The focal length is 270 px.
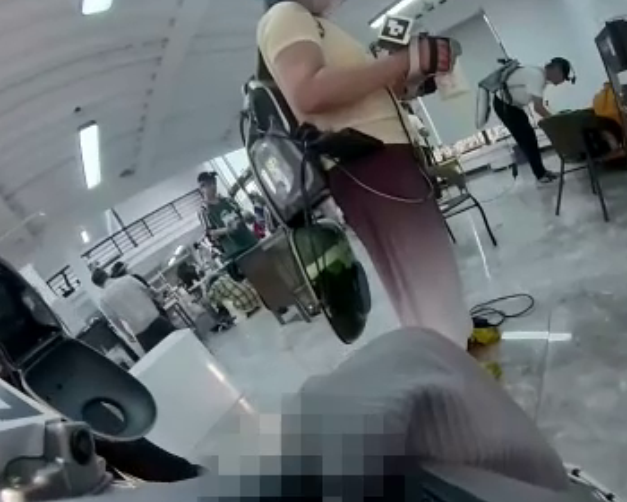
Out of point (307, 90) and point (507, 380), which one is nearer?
point (307, 90)

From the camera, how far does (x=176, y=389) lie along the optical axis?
143.4 centimetres

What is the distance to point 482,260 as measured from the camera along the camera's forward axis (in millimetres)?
1461

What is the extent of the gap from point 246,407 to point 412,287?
1359 millimetres

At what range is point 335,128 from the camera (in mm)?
588

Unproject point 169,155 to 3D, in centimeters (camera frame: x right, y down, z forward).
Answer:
(-210.5, -145.9, 389.3)

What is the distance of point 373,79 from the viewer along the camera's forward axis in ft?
1.761

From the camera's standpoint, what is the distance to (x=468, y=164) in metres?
4.402

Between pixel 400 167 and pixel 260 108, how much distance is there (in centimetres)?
36.4

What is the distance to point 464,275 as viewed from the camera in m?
1.433

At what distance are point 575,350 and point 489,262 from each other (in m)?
0.881

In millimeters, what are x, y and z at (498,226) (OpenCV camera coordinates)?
(1370, -247, 1780)

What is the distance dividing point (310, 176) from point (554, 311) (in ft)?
3.306

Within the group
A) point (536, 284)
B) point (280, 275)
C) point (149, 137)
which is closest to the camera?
point (536, 284)

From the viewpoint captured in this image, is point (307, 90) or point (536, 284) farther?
point (536, 284)

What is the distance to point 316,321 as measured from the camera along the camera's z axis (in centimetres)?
209.4

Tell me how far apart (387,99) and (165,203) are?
4.938 m

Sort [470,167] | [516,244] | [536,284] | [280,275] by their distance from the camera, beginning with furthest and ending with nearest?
[470,167]
[280,275]
[516,244]
[536,284]

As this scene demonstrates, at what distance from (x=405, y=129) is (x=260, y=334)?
239.7cm

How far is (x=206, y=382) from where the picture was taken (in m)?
1.555

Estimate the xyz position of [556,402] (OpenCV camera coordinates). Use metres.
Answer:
(0.673, 0.386, 0.481)

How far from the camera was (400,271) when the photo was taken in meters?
0.624

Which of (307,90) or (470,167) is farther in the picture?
(470,167)
